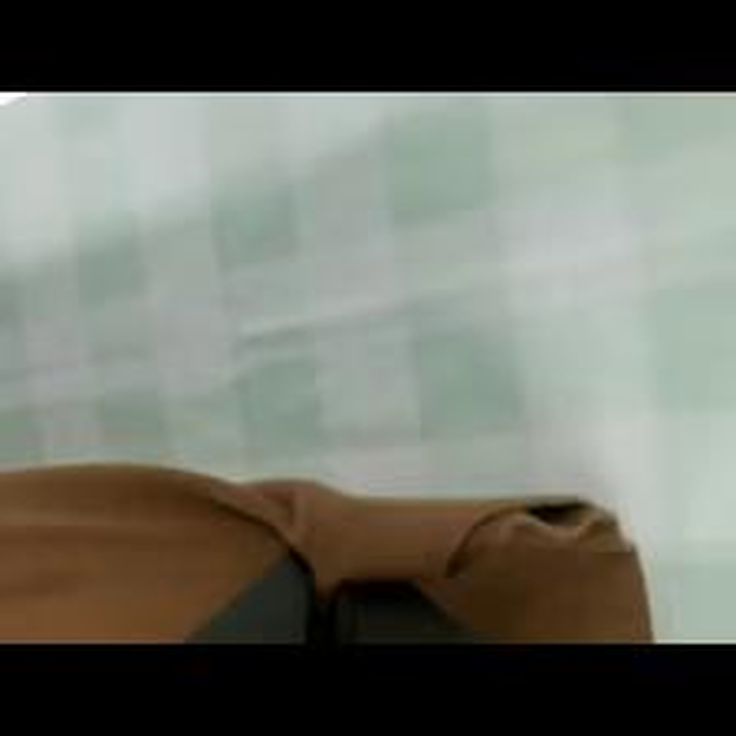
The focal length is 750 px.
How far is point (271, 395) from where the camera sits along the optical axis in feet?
1.00

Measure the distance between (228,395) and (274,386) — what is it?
23 millimetres

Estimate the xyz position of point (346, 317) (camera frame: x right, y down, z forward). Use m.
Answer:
(0.010, -0.035, 0.289)

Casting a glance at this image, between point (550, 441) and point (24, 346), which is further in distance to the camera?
point (24, 346)

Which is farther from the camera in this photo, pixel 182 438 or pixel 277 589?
pixel 182 438

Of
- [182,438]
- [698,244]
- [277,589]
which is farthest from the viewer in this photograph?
[182,438]

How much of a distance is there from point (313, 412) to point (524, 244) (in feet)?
0.33

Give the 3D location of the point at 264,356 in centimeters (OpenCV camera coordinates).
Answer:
(-2.2, -2.1, 30.6)

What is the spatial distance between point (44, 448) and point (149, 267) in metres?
0.11

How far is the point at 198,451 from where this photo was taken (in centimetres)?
32.5

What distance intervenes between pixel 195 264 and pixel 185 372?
0.05m

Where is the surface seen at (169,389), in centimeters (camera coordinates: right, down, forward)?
(-6.6, -0.9, 32.9)

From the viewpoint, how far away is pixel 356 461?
294 millimetres

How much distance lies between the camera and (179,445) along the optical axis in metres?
0.33

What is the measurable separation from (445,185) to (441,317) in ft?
0.15

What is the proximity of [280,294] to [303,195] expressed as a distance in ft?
0.13

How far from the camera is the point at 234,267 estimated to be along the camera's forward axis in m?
0.31

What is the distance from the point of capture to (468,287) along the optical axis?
0.27m

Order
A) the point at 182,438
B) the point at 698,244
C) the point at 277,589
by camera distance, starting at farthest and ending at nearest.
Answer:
the point at 182,438, the point at 698,244, the point at 277,589

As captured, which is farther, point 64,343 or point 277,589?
point 64,343

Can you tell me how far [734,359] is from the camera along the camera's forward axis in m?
0.24

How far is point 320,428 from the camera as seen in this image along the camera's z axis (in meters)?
0.30

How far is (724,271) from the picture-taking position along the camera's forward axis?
0.23m
